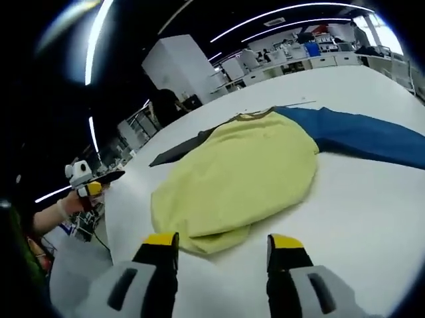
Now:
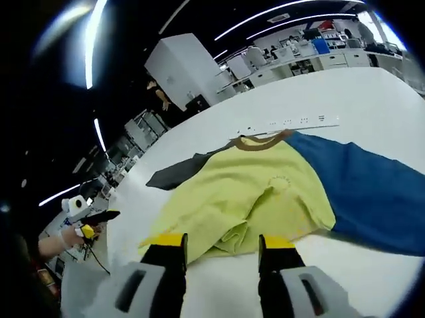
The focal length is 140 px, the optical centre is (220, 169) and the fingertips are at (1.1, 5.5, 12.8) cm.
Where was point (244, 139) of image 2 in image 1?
[242, 115]
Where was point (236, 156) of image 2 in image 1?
[236, 125]
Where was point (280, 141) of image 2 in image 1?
[271, 112]
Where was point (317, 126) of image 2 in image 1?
[299, 103]
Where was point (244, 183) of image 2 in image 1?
[243, 143]
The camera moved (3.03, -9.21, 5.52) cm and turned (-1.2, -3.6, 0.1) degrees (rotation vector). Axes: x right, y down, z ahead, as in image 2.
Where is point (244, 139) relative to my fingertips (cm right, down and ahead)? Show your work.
In image 1: (242, 115)
Lens distortion: too large to triangulate
Depth by eye ≈ 31.5 cm
Right of the camera ≈ 5.5 cm
Down from the camera ≈ -6.9 cm
Offset = (right, down, depth) − fingertips = (5.5, -6.9, 31.5) − (1.1, 5.5, 12.8) = (4.4, -12.4, 18.7) cm
Between the fingers? no
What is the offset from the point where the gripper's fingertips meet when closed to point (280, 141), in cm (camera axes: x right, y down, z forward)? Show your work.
In image 1: (271, 112)
Lens distortion: too large to triangulate
Depth by eye ≈ 23.8 cm
Right of the camera ≈ 11.0 cm
Down from the camera ≈ -5.1 cm
Offset = (right, down, depth) − fingertips = (11.0, -5.1, 23.8) − (1.1, 5.5, 12.8) = (9.9, -10.6, 11.0) cm
Between the fingers? no
